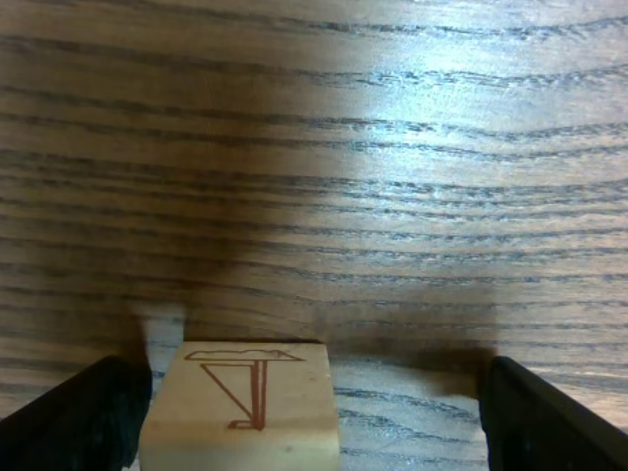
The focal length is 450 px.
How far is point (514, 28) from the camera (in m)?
0.081
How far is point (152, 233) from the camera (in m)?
0.089
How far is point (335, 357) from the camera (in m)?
0.096
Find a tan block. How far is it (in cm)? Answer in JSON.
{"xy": [243, 411], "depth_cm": 7.2}
